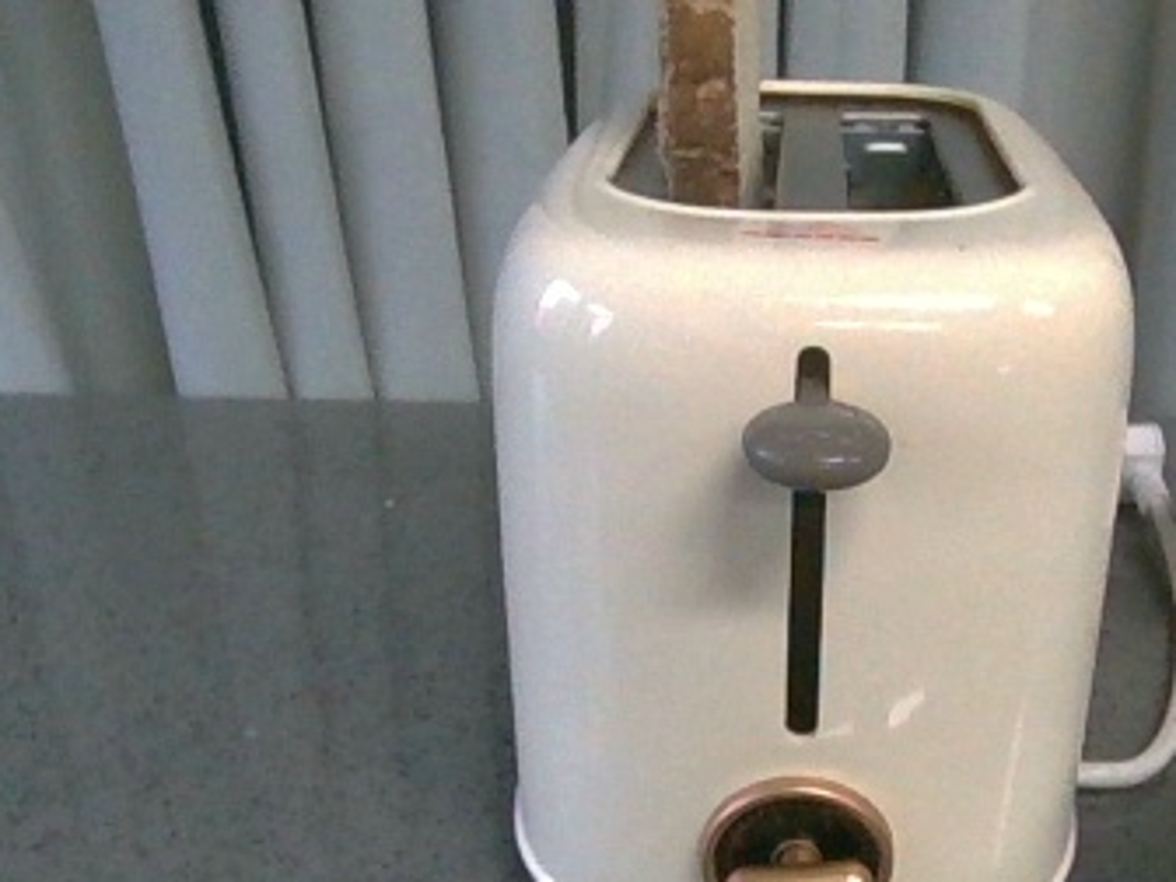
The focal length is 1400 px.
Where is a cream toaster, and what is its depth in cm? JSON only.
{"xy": [810, 425], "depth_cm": 22.8}
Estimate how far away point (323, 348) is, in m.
0.645
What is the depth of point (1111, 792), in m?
0.384
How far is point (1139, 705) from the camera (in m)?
0.421
